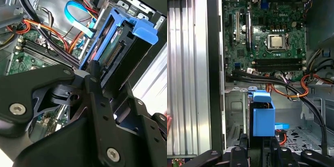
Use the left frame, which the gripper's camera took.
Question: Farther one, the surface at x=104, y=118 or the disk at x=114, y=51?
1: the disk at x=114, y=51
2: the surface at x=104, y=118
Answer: 1

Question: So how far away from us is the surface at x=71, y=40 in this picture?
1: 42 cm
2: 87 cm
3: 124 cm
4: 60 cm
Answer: 1

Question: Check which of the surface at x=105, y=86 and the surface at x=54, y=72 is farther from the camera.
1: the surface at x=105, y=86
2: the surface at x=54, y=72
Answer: 1

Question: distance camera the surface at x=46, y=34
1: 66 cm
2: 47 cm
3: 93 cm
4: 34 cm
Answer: 4

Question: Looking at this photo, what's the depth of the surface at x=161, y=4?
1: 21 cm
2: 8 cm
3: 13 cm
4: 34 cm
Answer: 1

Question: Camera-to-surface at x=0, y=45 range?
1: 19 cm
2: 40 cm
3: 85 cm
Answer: 2

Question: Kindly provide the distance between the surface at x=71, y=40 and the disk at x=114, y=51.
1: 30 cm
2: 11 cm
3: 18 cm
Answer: 1

